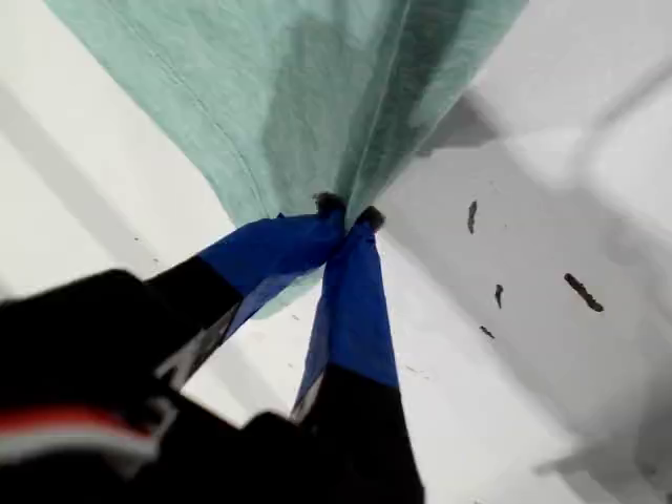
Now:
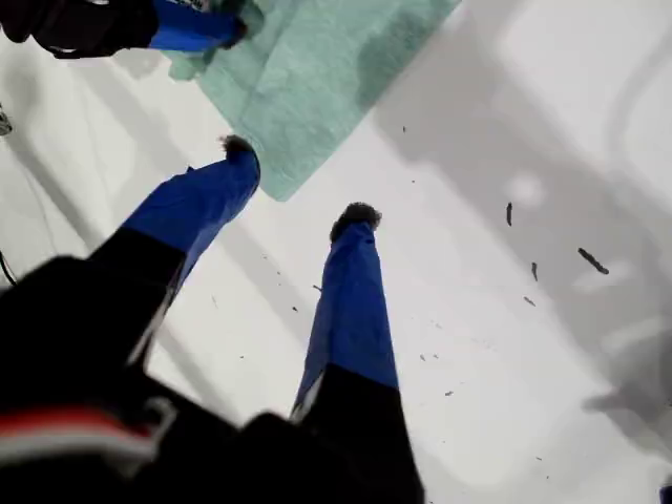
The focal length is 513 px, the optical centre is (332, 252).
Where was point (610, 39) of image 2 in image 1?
out of view
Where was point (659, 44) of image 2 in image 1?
out of view
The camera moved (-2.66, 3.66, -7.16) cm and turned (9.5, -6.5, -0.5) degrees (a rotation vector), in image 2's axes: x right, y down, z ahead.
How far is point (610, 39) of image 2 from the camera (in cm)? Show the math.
Same point in image 1: out of view, so can't triangulate
Depth ≈ 18.3 cm
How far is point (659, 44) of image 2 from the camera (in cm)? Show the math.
Same point in image 1: out of view, so can't triangulate
Depth ≈ 17.4 cm
